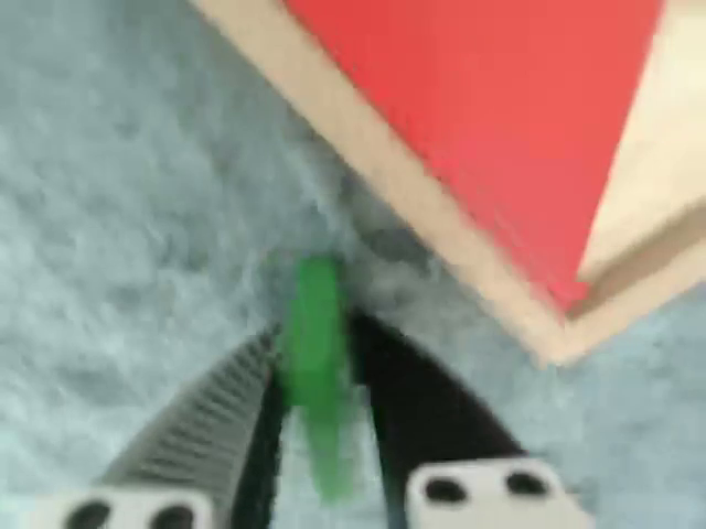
the depth at the point at (89, 94)?
Answer:
About 3.4 inches
8 inches: is the point at (3, 457) farther than that from the camera?
Answer:
No
Report the depth value at the point at (76, 354).
Answer:
About 4.6 inches
